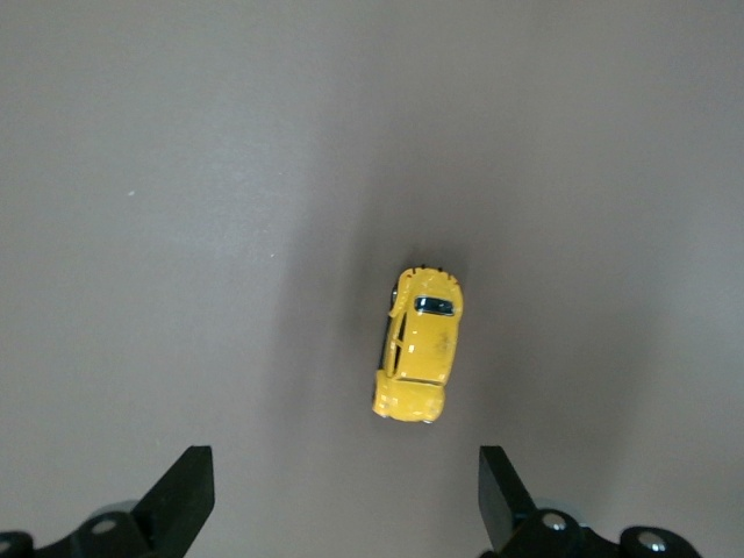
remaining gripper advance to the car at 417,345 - 11.7cm
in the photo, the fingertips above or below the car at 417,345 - Below
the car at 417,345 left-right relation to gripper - Right
